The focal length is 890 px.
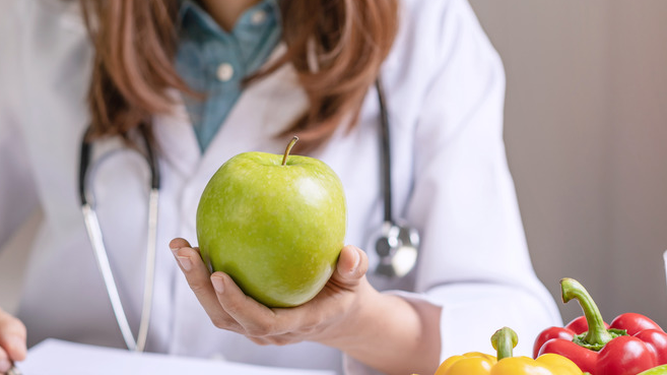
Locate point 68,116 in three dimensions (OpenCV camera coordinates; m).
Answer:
(-0.37, -0.10, 1.21)

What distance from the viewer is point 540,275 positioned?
194 cm

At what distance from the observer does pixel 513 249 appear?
1.07 metres

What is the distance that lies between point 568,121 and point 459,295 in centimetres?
96

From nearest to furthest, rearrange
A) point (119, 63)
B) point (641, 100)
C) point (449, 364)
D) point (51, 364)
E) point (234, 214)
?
point (449, 364) → point (234, 214) → point (51, 364) → point (119, 63) → point (641, 100)

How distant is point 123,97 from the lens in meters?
1.17

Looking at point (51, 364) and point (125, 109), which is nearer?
point (51, 364)

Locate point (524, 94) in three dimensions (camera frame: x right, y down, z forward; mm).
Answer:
(395, -194, 1882)

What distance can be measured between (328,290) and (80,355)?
401mm

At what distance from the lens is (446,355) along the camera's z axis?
928 mm

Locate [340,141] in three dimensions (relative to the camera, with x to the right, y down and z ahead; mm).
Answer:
(9, -58, 1142)

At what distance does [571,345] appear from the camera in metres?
0.59

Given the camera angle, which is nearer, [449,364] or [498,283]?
[449,364]

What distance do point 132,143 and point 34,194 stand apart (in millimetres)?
293

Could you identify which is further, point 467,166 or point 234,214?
point 467,166

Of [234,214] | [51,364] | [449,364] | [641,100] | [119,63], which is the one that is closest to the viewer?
[449,364]

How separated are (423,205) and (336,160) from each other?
12 cm

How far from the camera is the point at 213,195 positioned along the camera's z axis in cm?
65

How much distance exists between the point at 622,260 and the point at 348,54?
3.12ft

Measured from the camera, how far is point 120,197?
1149 mm

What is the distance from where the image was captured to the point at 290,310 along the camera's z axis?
0.68 m

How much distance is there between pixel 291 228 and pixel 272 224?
0.05 feet

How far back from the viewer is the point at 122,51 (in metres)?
1.12
